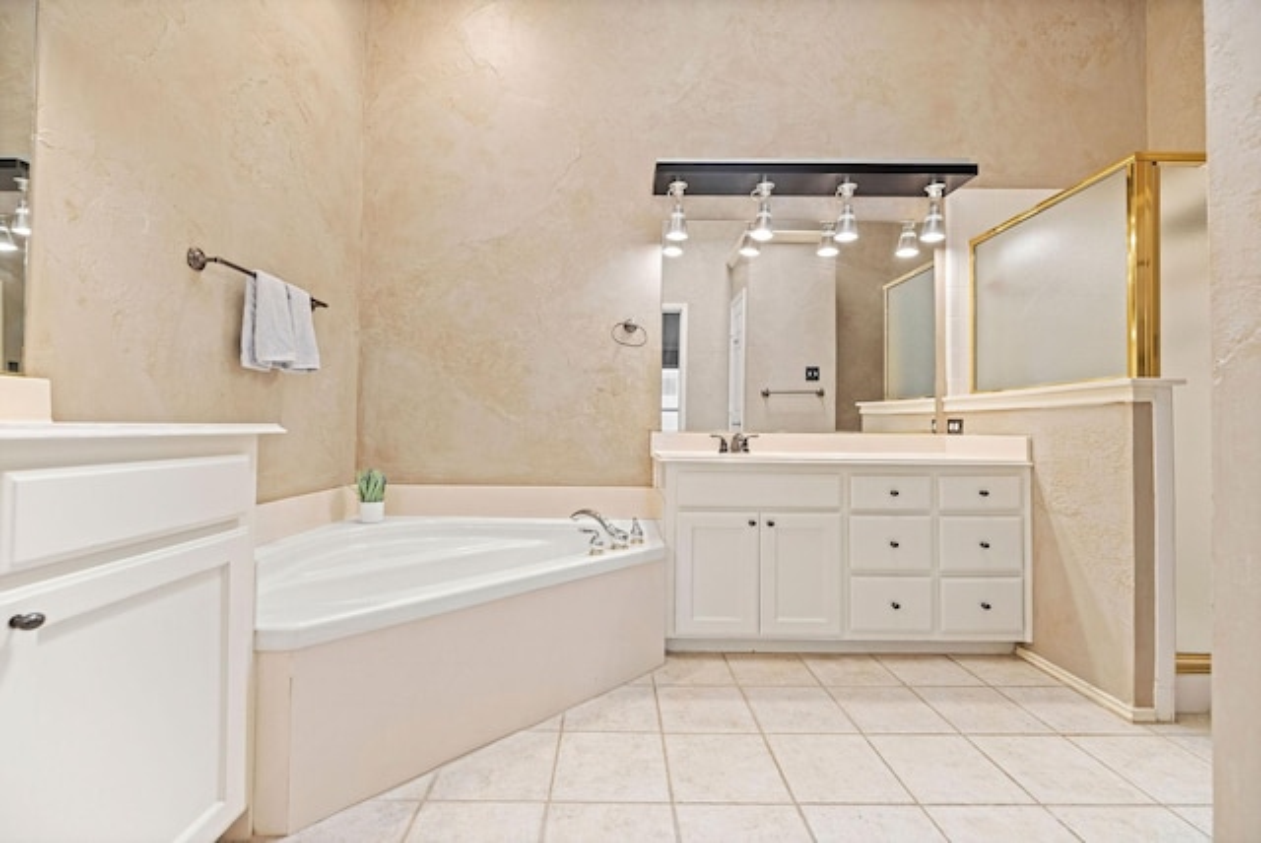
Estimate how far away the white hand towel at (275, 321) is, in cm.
200.6
